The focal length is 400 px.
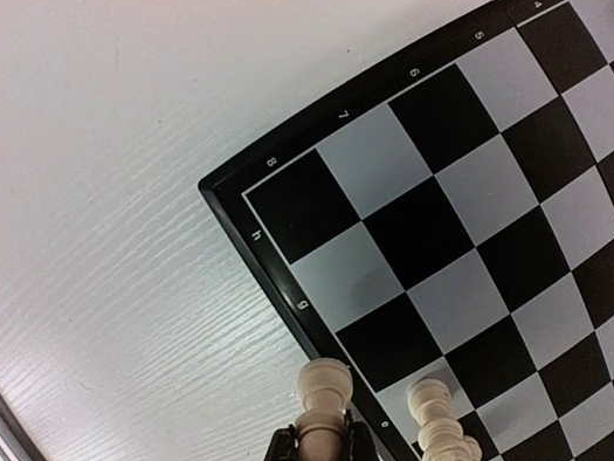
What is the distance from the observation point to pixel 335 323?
0.497 ft

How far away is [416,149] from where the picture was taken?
141 mm

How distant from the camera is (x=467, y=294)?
14.4 centimetres

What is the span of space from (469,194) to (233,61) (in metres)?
0.11

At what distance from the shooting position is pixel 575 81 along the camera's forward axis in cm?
13.0

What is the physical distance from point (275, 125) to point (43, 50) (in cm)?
14.0

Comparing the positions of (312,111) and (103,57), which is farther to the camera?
(103,57)

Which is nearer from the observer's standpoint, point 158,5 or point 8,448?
point 158,5

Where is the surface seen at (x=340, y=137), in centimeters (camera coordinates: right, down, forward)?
(1.2, -3.4, 14.4)

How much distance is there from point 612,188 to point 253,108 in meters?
0.15

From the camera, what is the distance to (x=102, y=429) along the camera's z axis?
19.0cm

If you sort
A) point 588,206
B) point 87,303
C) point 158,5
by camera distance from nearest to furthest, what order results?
1. point 588,206
2. point 158,5
3. point 87,303

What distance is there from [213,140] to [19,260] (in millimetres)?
134

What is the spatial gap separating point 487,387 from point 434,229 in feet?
0.23

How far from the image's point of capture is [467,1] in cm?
14.5

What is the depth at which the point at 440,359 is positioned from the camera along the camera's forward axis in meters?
0.15

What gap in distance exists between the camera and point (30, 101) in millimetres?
174

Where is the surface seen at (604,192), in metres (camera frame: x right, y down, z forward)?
(0.121, -0.016, 0.133)

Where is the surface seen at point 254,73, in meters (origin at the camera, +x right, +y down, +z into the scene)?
(-0.022, -0.066, 0.160)

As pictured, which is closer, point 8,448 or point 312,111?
point 312,111

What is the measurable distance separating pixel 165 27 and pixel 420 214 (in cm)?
13.9

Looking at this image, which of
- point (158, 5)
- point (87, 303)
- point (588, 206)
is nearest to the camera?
point (588, 206)

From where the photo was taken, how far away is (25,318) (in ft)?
0.62
